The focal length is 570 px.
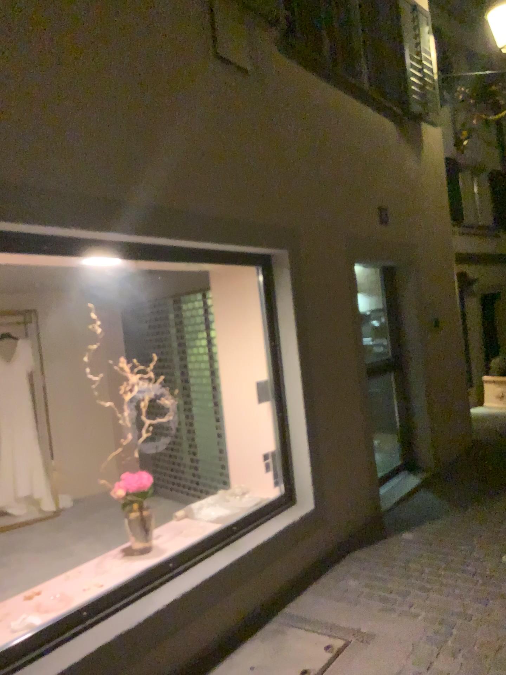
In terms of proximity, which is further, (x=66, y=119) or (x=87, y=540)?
(x=87, y=540)

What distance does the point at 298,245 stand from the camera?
12.5 ft

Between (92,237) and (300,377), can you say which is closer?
(92,237)

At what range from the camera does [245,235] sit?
3.37 metres

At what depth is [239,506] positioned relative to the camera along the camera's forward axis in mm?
3486

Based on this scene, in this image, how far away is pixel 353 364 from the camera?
168 inches

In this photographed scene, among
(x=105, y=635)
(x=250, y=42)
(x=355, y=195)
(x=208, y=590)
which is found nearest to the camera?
(x=105, y=635)

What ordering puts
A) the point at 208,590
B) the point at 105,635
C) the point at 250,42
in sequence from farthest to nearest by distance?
the point at 250,42, the point at 208,590, the point at 105,635

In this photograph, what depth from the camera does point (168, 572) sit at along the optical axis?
282 centimetres

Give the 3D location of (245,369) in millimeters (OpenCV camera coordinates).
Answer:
(-47, 273, 3967)

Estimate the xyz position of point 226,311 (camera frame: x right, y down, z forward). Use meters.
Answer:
(-0.18, -0.14, 4.06)

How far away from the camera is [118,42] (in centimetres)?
263

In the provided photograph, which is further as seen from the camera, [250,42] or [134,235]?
[250,42]

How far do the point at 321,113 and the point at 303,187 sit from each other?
75 cm

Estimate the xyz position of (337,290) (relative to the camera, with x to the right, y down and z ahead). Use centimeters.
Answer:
(64, -30, 425)

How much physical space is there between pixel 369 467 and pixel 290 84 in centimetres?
284

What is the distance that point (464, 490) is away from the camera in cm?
498

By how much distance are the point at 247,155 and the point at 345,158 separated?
1.40 m

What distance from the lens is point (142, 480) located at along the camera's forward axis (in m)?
3.08

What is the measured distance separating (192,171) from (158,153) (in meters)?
0.26

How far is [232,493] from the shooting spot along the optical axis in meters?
3.87

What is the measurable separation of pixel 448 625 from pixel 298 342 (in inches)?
71.2

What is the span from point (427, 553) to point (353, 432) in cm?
94
